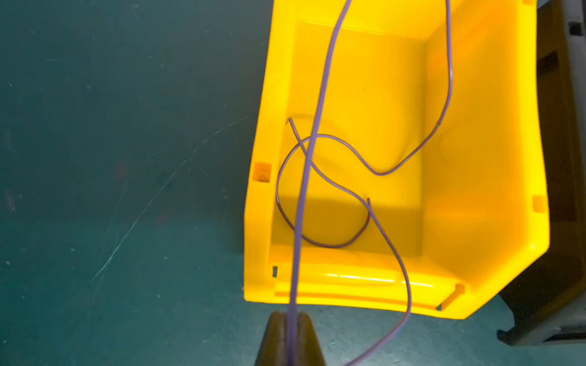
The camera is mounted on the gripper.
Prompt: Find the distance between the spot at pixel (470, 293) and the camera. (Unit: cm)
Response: 14.1 centimeters.

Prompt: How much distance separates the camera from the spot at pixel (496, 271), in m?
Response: 0.129 meters.

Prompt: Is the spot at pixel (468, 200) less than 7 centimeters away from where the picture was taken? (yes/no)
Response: No.

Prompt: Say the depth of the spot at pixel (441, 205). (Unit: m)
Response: 0.170 meters.

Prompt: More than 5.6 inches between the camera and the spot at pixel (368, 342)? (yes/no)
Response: Yes.

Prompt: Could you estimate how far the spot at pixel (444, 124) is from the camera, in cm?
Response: 17.2 centimeters.

